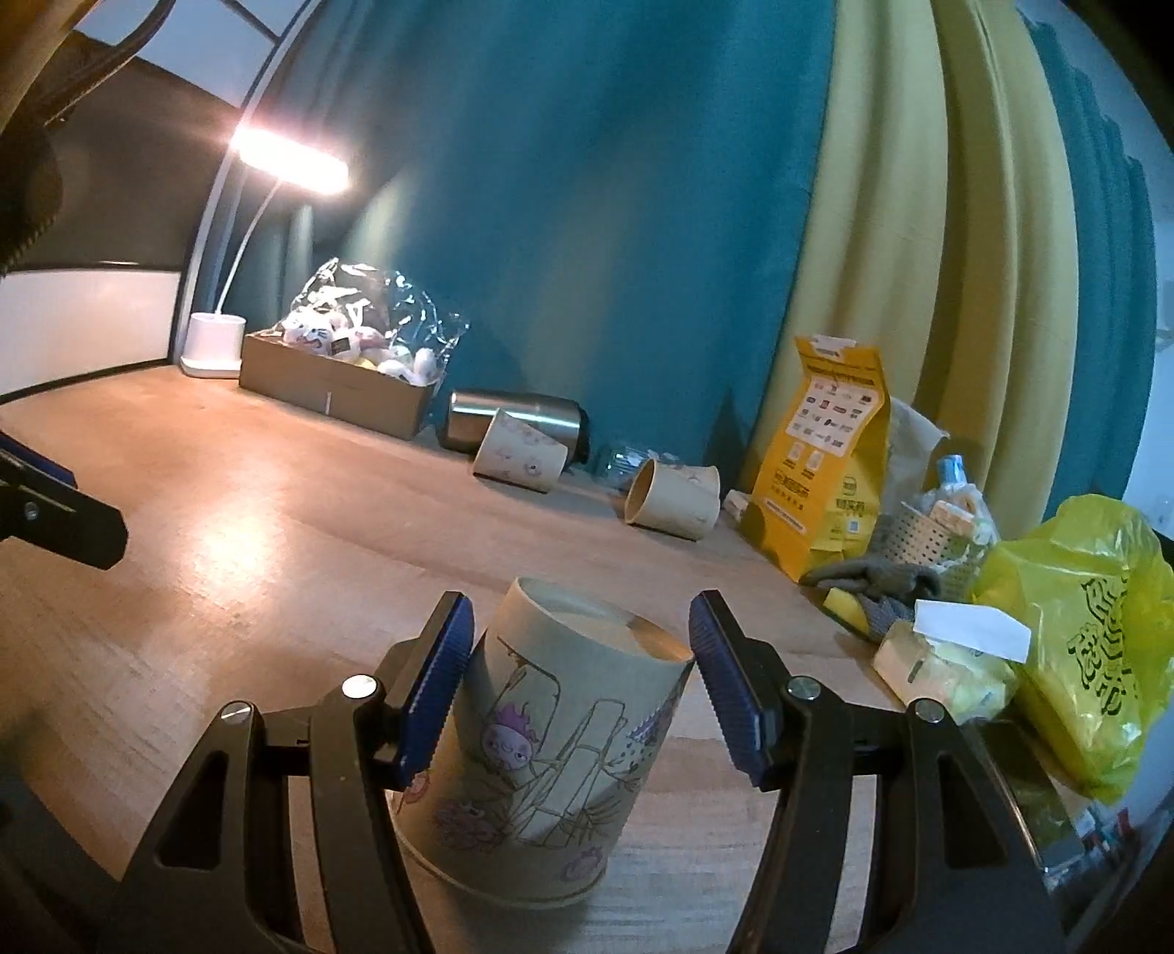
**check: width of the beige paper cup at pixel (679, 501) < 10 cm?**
yes

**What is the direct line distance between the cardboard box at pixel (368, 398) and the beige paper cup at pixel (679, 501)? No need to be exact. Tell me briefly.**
About 35 cm apart.

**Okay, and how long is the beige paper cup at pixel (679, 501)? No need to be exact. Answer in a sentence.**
I'd guess 10 cm.

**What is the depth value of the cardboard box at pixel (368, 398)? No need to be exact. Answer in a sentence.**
It's roughly 46 cm from the lens.

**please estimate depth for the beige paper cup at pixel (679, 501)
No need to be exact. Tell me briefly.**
About 44 cm from the camera.

